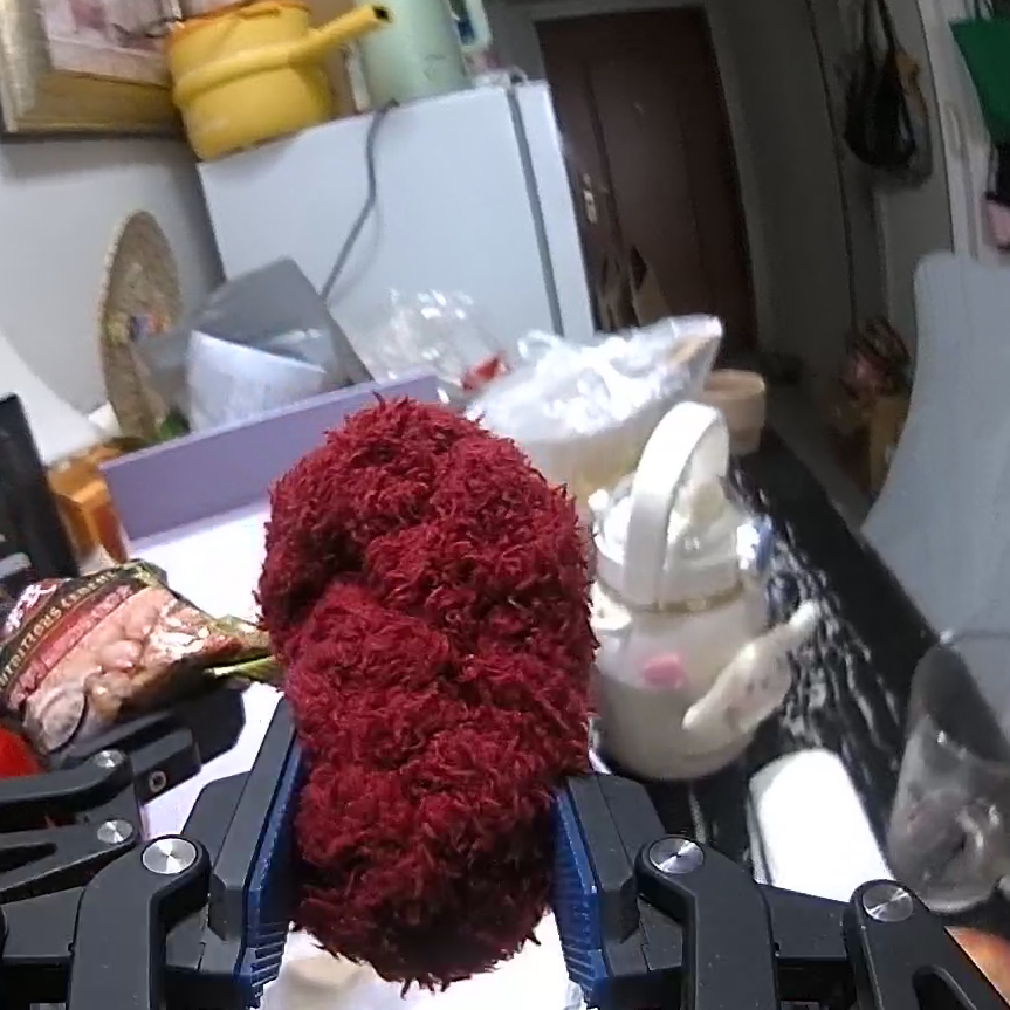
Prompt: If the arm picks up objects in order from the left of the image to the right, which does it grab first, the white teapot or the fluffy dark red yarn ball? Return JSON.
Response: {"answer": "the fluffy dark red yarn ball"}

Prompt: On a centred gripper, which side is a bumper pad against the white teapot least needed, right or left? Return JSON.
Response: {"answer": "left"}

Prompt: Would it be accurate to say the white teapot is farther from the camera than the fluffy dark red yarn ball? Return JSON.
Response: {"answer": "yes"}

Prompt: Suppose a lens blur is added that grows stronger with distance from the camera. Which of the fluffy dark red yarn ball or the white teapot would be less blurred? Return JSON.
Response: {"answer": "the fluffy dark red yarn ball"}

